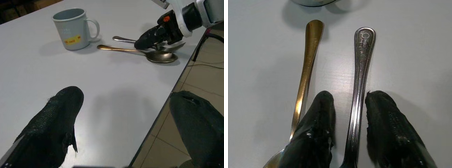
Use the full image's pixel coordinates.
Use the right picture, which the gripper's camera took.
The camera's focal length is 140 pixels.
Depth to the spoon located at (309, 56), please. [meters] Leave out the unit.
0.131
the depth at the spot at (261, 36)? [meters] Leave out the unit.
0.152
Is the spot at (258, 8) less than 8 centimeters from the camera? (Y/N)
N
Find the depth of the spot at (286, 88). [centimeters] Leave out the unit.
12.1
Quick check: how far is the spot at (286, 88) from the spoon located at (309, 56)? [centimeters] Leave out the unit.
3.6
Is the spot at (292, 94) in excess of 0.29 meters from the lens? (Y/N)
N
